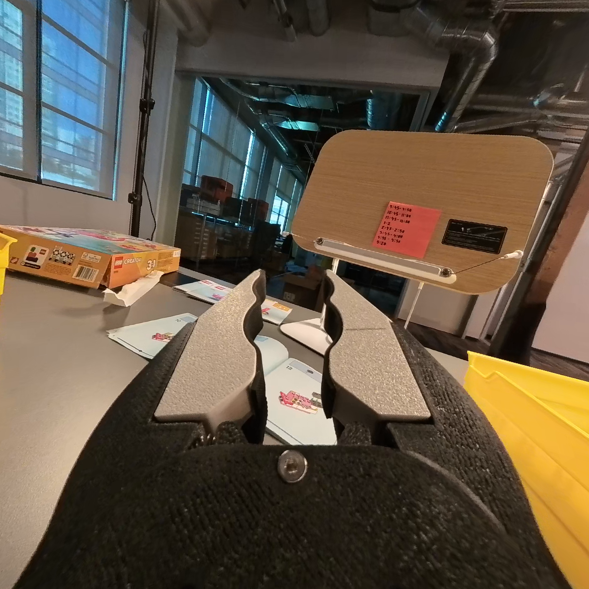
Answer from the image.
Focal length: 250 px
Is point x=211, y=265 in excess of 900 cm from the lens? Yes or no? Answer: no
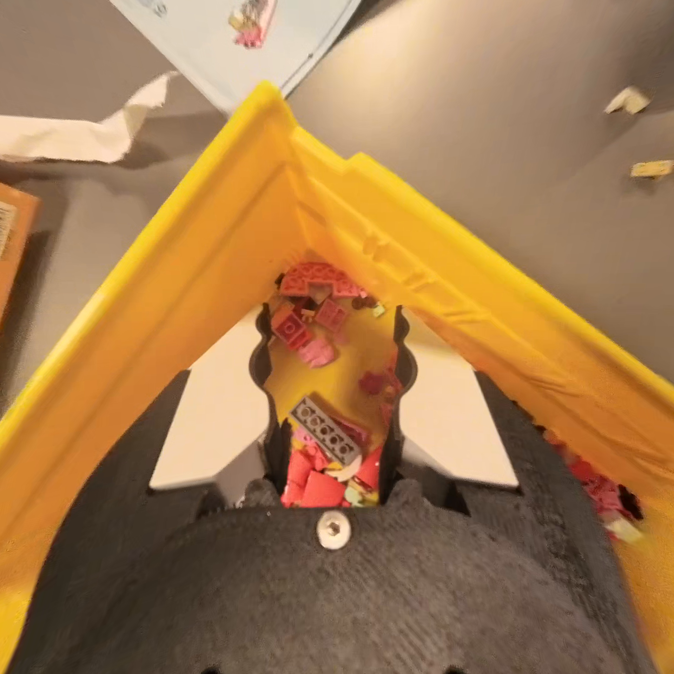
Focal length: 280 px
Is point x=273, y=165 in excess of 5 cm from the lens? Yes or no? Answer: yes
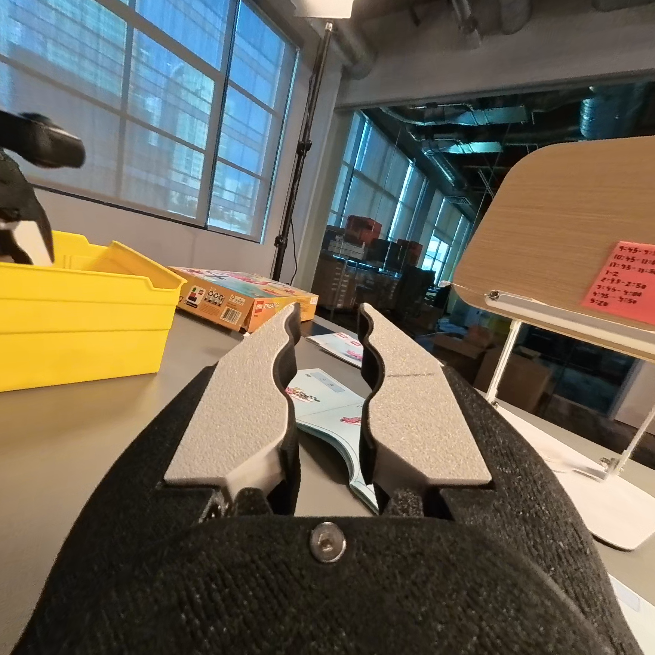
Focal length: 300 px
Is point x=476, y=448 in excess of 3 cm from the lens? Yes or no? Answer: yes
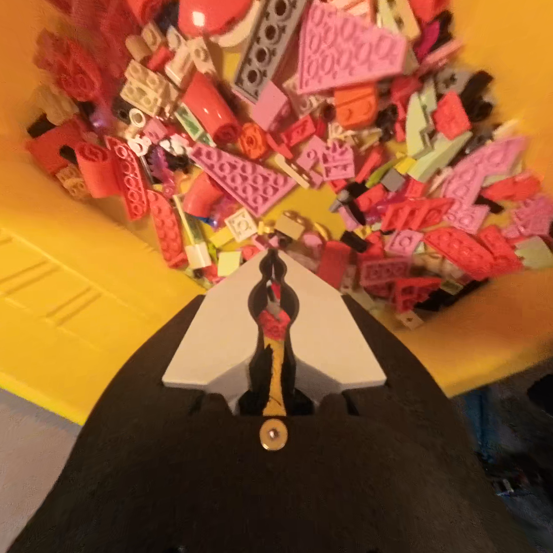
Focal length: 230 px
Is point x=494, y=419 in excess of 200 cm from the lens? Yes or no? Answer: no
